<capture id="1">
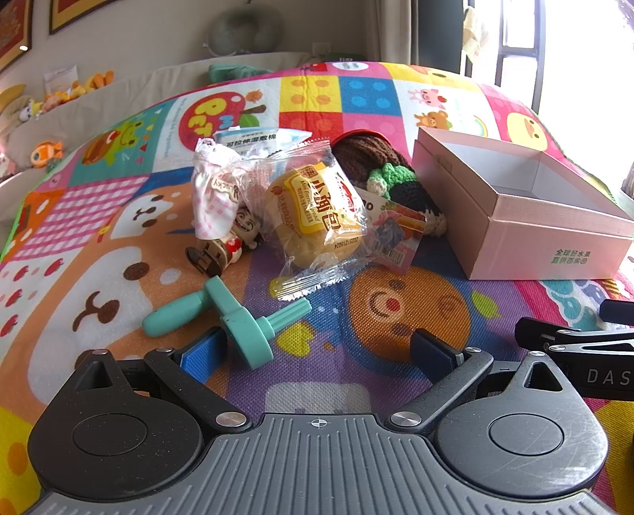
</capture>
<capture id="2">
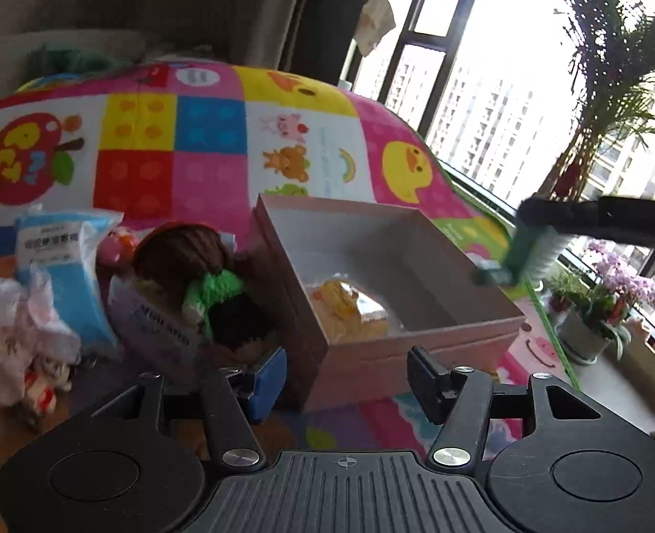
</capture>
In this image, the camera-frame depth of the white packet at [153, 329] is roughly 213 millimeters.
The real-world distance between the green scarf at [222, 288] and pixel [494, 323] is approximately 201 millimeters.
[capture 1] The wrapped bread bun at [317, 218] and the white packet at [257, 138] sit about 125 millimeters from each other.
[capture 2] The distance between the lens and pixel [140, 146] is 374 millimeters.
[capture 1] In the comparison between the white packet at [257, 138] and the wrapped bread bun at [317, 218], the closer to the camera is the wrapped bread bun.
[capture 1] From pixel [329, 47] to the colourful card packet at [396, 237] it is 1239 millimeters.
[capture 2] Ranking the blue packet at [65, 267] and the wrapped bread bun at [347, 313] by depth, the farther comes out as the wrapped bread bun.
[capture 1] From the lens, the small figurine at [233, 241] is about 195 millimeters away.
